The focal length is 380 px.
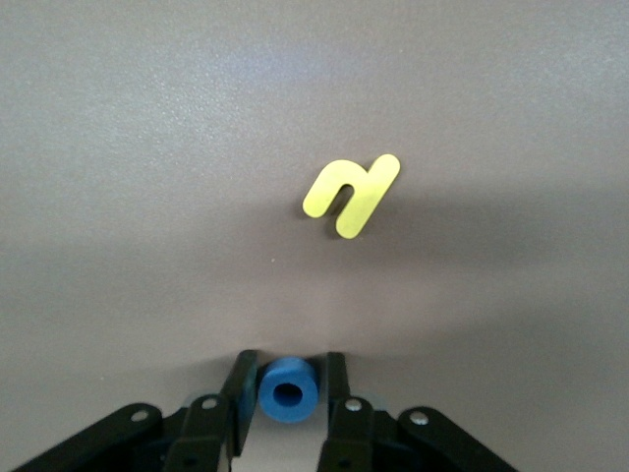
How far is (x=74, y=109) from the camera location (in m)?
0.143

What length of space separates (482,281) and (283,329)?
81 millimetres

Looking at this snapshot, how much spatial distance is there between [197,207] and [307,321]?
0.205 ft

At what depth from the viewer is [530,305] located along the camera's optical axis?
0.149m

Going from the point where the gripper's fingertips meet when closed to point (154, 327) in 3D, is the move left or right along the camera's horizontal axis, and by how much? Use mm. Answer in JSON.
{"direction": "left", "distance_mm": 57}

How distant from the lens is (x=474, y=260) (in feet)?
0.483

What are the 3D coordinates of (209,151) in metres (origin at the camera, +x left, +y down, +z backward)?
(0.041, -0.032, -0.144)

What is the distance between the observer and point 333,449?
0.091 meters

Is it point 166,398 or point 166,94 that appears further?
point 166,398

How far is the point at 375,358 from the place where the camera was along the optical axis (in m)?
0.156

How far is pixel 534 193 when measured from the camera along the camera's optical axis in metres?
0.142

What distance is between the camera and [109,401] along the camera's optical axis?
0.164m

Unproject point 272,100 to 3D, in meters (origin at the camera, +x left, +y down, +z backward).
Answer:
(0.016, -0.050, -0.140)

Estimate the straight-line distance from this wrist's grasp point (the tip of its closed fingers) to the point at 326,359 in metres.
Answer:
0.020

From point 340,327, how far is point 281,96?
9.2cm

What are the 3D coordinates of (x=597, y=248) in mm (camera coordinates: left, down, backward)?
(-107, 4, -144)

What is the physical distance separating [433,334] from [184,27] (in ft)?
0.494

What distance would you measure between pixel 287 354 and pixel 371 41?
12.4 cm

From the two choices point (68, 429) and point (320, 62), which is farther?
point (68, 429)

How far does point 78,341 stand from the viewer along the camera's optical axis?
16.0cm

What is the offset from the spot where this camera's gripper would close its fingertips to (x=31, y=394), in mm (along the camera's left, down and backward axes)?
(114, 9, -1)

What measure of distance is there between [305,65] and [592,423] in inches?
7.26

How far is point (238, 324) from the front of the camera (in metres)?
0.155

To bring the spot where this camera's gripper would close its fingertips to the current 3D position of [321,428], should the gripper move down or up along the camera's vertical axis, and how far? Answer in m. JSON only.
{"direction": "down", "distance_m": 0.022}

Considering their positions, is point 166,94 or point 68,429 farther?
point 68,429
